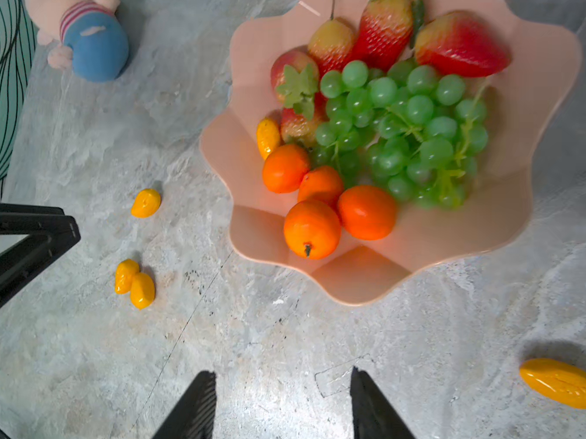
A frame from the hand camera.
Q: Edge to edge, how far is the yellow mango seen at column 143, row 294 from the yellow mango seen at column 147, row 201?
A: about 65 mm
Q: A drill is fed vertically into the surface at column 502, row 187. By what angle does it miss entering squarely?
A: about 46 degrees
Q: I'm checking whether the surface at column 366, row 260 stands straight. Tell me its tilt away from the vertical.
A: about 40 degrees
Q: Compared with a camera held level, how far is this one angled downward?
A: about 66 degrees
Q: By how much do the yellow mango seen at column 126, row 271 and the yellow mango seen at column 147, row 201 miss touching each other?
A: about 50 mm
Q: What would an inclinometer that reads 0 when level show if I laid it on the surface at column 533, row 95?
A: about 47 degrees
